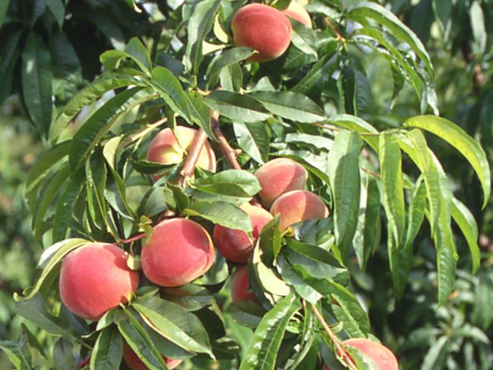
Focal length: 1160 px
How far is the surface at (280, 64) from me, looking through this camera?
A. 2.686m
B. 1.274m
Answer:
B
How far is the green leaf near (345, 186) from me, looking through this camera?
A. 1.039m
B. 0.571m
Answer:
A
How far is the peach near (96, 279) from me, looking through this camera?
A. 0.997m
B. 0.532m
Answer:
A
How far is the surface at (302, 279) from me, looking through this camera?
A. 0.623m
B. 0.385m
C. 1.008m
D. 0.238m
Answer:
C
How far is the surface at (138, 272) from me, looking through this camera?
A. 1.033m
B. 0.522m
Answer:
A
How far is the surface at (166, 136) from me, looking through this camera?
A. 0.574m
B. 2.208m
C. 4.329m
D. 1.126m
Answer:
D
